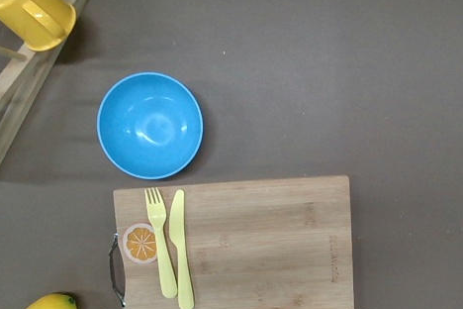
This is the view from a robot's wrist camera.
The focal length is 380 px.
**Question:** Starting from the centre of the picture, which direction leads away from the blue bowl near [149, 116], left or right?
A. right
B. left
**Answer:** A.

**Question:** Someone directly in front of the camera, looking back at it, wants to face the orange near [138, 243]. Should they turn right or left?
A. right
B. left
**Answer:** A.

